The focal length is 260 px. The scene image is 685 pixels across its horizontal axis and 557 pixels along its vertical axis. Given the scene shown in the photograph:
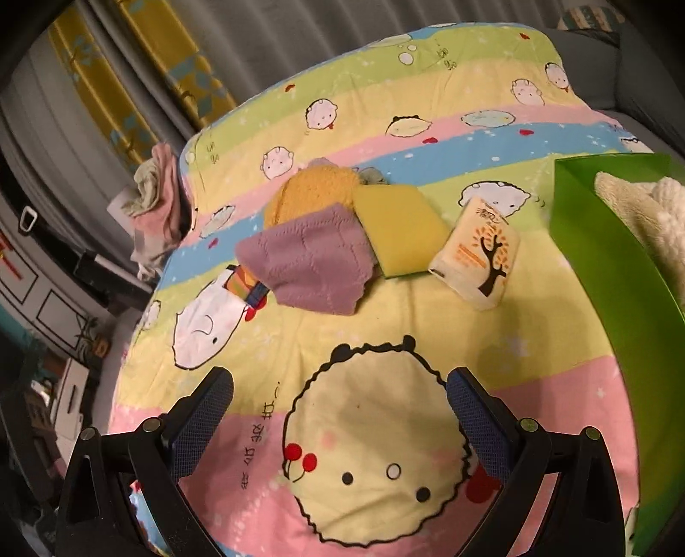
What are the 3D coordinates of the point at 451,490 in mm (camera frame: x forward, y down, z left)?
(108, 110, -62)

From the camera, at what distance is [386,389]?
17.2 cm

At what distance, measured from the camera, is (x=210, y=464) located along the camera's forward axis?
0.185 metres

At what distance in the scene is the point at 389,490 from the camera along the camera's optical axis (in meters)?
0.124

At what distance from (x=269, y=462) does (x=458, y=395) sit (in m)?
0.153

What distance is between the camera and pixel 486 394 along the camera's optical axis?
0.082 metres

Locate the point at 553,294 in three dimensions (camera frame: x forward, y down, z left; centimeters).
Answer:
(14.8, 0.1, -15.8)

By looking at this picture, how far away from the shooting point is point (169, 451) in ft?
0.182

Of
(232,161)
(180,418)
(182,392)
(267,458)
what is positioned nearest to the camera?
(180,418)

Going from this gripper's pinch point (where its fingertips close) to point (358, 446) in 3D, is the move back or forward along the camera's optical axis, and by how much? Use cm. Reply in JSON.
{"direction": "forward", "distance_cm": 2.4}

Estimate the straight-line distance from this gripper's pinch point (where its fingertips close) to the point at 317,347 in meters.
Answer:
0.094

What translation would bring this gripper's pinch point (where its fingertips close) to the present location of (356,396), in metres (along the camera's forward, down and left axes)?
(0.049, 0.037, -0.010)

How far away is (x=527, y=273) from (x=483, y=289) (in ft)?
0.179

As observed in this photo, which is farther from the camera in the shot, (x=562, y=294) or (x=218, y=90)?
(x=218, y=90)

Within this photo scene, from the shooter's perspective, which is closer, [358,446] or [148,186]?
[358,446]

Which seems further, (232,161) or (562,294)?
(232,161)

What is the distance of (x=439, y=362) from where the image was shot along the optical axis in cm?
16.6

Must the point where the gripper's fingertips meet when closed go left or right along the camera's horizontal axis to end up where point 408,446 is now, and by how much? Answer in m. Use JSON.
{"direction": "right", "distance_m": 0.040}

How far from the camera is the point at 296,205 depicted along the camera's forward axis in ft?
0.907

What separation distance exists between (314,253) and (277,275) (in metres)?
0.037

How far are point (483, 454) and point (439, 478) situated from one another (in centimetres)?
6.7

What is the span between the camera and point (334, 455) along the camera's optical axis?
0.155 m

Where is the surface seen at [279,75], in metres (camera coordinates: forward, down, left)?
(0.693, -0.782, 0.218)

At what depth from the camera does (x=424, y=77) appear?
0.390 meters

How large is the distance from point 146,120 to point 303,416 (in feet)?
4.005

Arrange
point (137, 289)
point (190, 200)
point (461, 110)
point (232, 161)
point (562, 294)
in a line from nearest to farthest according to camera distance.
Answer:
point (562, 294)
point (461, 110)
point (232, 161)
point (190, 200)
point (137, 289)

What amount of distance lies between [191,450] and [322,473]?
11.6 centimetres
